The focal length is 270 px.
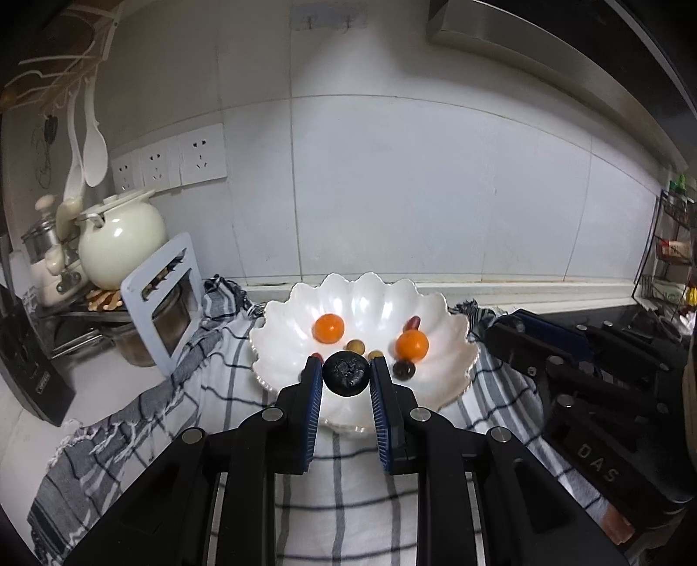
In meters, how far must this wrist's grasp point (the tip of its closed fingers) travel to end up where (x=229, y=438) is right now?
0.071

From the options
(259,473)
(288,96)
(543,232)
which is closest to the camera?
(259,473)

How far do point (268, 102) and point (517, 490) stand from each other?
451 millimetres

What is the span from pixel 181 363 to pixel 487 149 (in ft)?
1.877

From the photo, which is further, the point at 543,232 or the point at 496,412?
the point at 543,232

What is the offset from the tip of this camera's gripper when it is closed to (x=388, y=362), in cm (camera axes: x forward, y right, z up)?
(23.0, 6.0, -5.8)

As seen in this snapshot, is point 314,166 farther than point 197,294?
No

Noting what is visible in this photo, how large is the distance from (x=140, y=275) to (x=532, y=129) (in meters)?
0.638

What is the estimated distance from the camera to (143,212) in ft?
0.959

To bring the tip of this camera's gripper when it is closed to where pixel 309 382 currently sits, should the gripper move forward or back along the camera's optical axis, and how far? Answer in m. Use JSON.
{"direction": "back", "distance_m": 0.032}

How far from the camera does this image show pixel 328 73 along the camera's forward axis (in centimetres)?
28.6

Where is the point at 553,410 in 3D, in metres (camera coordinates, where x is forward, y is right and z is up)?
(0.067, 0.073, -0.041)

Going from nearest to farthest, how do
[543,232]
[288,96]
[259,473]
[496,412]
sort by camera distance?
1. [259,473]
2. [496,412]
3. [288,96]
4. [543,232]

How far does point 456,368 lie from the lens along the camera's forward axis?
0.305 m

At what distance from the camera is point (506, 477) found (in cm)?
4.7

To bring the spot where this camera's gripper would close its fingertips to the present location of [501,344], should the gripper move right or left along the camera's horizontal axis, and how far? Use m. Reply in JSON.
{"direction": "right", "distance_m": 0.083}

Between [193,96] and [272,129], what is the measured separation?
0.155 meters

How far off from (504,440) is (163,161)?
1.702 feet

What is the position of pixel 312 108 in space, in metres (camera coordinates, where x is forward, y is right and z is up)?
(0.317, -0.047, 0.271)

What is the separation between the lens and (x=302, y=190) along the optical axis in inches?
15.18

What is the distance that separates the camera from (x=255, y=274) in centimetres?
46.1

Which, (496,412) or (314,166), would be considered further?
(314,166)

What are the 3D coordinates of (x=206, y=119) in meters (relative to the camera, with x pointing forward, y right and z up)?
(0.308, -0.216, 0.274)

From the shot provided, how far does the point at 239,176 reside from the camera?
367mm

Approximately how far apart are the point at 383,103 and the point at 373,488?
1.583ft

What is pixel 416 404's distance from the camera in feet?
0.285

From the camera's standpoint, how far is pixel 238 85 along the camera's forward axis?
0.285 meters
